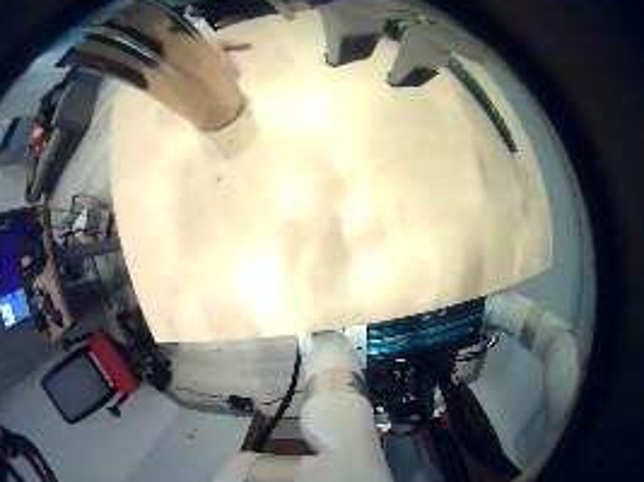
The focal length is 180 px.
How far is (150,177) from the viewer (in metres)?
0.256

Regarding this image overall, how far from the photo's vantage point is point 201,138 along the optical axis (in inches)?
10.44

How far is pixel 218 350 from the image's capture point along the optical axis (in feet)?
3.161

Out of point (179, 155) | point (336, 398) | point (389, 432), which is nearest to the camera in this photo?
point (336, 398)

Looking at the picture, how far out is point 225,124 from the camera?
25.9cm

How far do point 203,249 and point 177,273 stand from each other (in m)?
0.083

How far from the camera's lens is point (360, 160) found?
0.937ft

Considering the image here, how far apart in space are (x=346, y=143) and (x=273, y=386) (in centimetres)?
145.4

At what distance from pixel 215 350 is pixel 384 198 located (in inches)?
53.38

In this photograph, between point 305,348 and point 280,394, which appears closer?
point 305,348

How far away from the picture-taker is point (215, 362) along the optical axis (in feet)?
3.161

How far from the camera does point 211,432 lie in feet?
2.344

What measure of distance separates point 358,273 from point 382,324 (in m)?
0.141

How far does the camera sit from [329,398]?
6.25 inches

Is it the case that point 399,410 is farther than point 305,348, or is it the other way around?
point 399,410

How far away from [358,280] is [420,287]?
11.4cm

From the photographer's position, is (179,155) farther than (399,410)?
No

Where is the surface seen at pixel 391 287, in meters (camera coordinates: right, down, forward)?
(0.118, 0.072, 0.294)

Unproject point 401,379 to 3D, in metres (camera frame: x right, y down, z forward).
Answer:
(0.222, 0.315, 0.358)

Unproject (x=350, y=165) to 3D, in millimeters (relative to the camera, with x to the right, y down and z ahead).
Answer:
(48, -117, 285)

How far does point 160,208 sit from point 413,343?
0.598 m

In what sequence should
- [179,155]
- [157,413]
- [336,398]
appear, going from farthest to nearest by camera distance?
[157,413] > [179,155] > [336,398]

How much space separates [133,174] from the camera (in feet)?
0.825
